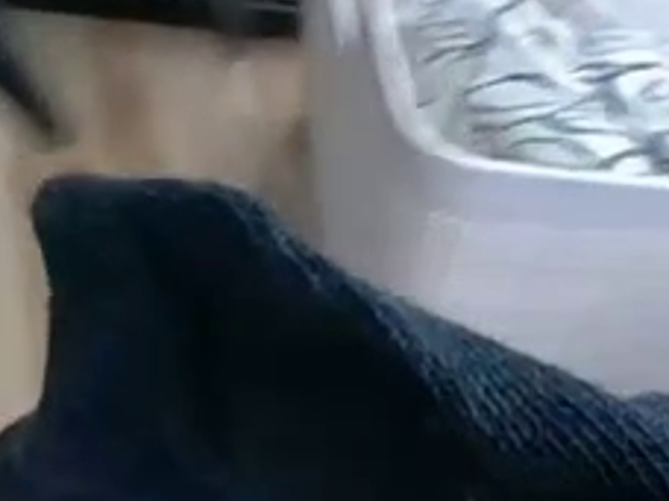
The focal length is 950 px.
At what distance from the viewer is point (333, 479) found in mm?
104

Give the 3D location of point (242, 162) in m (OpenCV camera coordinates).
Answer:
(-0.047, -0.048, 0.557)

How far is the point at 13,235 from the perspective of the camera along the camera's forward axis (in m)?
0.486

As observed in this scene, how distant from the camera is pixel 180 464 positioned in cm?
11.9

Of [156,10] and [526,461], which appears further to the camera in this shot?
[156,10]

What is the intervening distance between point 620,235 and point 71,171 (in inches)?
12.27

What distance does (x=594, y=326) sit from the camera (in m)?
0.341

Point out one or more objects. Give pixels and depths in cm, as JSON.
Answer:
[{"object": "dark navy garment", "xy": [309, 440], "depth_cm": 10.5}]

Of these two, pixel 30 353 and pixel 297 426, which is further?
pixel 30 353

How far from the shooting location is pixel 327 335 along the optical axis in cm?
10.1

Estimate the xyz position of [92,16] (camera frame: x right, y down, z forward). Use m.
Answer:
(-0.131, -0.132, 0.600)

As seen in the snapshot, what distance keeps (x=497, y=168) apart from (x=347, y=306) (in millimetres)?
180

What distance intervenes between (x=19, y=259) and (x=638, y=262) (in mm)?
293

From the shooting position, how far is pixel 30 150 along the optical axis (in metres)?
0.522

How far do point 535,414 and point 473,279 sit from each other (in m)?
0.226

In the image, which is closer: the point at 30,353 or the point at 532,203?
the point at 532,203

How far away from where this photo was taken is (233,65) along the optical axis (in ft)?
1.995

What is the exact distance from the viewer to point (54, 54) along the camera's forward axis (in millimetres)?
573
